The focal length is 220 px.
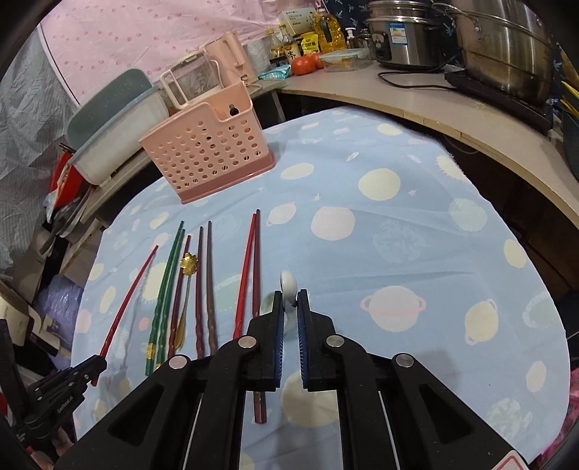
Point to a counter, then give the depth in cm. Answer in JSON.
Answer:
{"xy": [452, 119], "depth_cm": 25.3}

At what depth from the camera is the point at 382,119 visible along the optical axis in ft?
1.18

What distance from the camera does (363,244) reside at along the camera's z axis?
20.6 centimetres

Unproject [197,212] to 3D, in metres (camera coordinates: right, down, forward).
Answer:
(-0.148, -0.049, 0.330)

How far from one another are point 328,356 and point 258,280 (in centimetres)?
15.4

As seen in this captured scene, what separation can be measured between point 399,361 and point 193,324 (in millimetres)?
205

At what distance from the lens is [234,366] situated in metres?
0.06

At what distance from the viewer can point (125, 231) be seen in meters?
0.40

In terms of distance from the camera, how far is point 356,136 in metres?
0.33

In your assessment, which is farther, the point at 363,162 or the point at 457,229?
the point at 363,162

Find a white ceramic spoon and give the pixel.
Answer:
[288,285]

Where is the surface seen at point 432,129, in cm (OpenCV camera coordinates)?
(23.6, -19.1, 28.5)

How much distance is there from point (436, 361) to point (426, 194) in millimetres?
175

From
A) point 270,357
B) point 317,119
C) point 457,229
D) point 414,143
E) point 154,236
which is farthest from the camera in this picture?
point 317,119

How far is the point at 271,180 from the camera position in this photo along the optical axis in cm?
31.7

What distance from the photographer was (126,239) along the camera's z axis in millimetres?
371

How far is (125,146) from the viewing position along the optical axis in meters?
0.53

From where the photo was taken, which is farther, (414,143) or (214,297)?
(414,143)

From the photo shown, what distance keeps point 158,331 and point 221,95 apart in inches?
13.65
